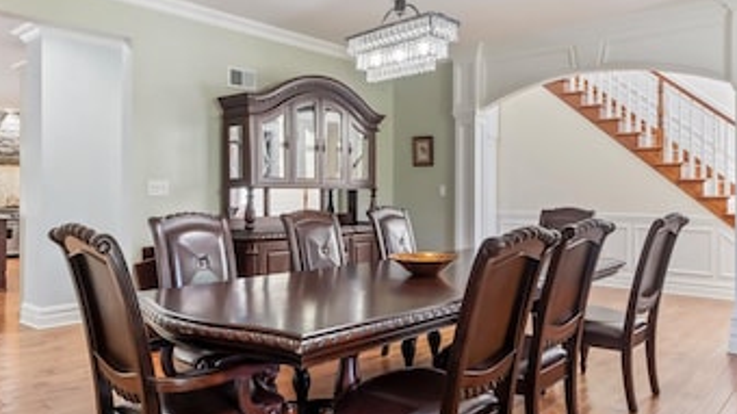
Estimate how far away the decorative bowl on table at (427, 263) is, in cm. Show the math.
Opposite edges: (390, 258), (455, 258)
Physical size ≈ 30.6 cm
Size in pixels = 455 − 390 = 65 px
Focal length ≈ 620 px
Depth = focal length × physical size / size in pixels = 620 × 30.6 / 65 = 291.9 cm
